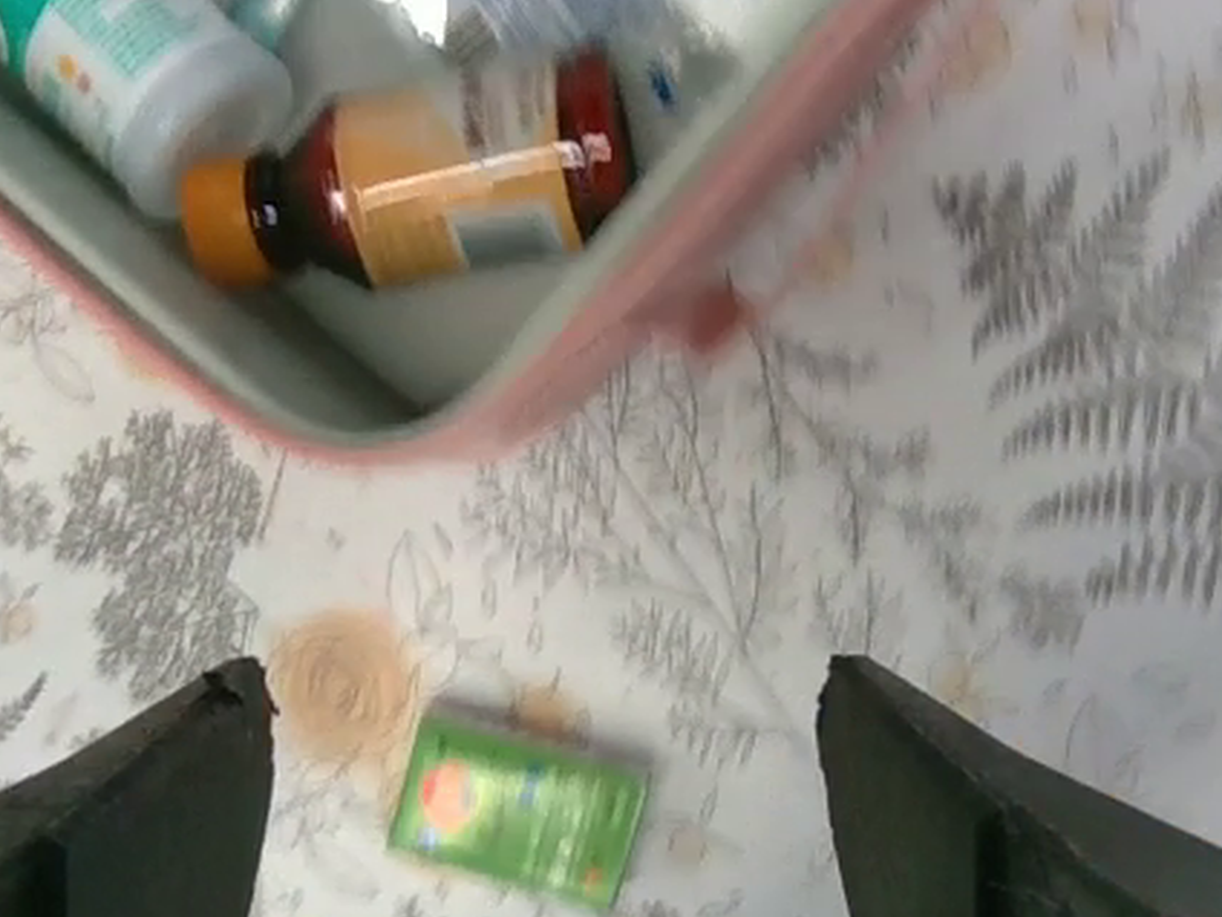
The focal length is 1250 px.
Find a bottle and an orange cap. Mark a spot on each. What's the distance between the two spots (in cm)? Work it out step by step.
Bottle: at (154, 82), depth ≈ 26.5 cm
Orange cap: at (220, 240), depth ≈ 27.7 cm
Difference in the image plane ≈ 3.3 cm
Depth difference = 27.7 - 26.5 = 1.2 cm
Distance = √(difference in the image plane² + depth difference²) = √(3.3² + 1.2²) = 3.5 cm
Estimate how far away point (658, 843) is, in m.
0.318
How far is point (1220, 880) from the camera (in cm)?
8.0
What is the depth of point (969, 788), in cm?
9.8
